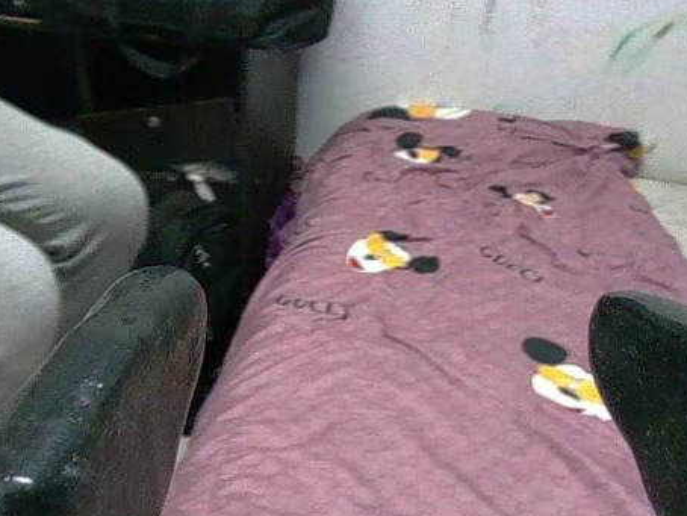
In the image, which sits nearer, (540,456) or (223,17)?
(540,456)

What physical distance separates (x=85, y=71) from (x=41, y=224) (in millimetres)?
400

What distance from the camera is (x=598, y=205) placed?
3.640 ft

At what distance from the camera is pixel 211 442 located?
57.8cm

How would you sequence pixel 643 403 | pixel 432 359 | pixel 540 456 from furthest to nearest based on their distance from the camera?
pixel 432 359 → pixel 540 456 → pixel 643 403

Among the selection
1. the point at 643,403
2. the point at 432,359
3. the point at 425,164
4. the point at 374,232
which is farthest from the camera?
the point at 425,164

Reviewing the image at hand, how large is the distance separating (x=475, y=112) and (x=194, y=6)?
2.118 feet

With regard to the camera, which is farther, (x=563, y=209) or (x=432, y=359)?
(x=563, y=209)

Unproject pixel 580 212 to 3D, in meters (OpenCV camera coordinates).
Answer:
(0.413, -0.080, 1.065)

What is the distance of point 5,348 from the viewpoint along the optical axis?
1.976 ft

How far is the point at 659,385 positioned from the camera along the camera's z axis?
0.08 meters

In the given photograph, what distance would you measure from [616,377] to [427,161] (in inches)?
43.80

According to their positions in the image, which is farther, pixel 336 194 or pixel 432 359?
pixel 336 194

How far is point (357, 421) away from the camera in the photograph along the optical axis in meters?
0.60

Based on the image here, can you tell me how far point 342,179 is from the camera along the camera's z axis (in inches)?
43.19

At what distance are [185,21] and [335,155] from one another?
14.96 inches

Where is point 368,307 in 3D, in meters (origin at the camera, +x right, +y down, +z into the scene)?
(0.031, 0.063, 0.776)

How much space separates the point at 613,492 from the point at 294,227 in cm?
63.6

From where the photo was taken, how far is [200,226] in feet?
3.57

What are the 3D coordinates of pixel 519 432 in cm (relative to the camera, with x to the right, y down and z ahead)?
(17.2, 17.0, 59.5)

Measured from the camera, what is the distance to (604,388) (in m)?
0.10

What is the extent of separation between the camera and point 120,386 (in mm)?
67

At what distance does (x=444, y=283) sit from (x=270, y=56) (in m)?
0.56
